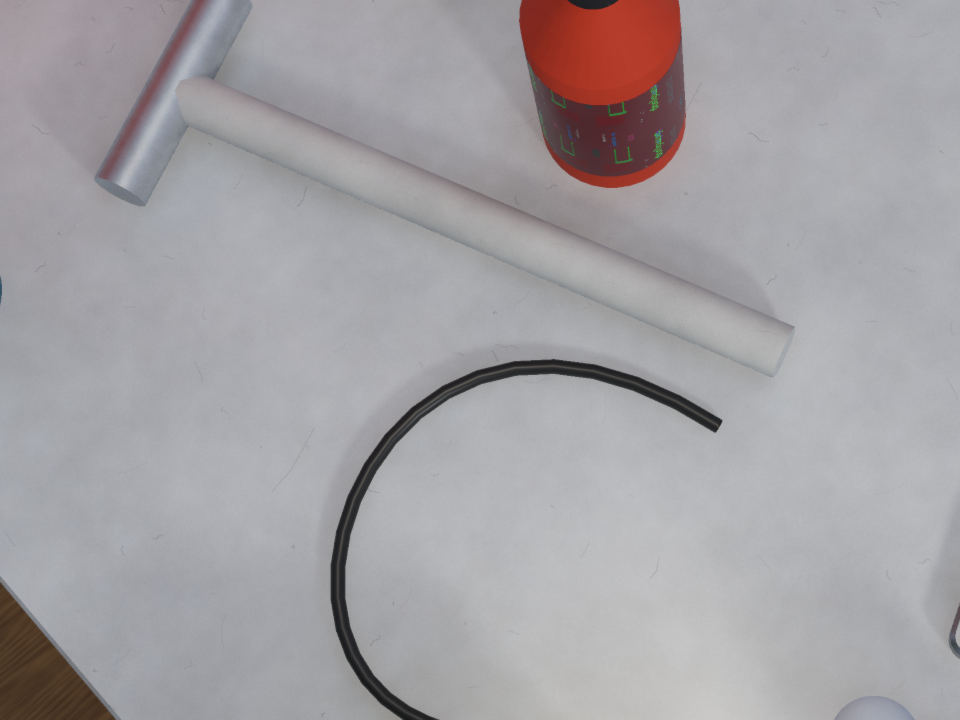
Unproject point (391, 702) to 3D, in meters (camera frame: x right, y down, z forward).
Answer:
(-0.038, 0.149, 1.002)

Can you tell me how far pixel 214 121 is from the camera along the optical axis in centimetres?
107.0

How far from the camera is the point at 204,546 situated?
1037 mm

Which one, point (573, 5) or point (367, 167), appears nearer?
point (573, 5)

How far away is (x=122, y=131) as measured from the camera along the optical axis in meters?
1.073

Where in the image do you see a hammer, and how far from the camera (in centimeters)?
(407, 193), 104.7 centimeters

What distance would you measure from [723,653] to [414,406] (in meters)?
0.176

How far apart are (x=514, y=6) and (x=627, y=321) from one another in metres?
0.166

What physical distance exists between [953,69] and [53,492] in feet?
1.498

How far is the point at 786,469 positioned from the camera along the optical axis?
1.019 meters

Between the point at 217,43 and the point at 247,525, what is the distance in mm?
228

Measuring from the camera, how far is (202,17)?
3.547 ft

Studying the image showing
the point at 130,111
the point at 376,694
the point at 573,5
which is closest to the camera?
the point at 573,5

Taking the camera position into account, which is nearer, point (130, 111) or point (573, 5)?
point (573, 5)

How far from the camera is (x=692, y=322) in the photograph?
1.017 m

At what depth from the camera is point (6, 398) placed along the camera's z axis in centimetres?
106.7

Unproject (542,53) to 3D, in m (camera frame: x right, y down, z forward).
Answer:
(0.026, -0.127, 0.953)

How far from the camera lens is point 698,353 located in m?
1.038
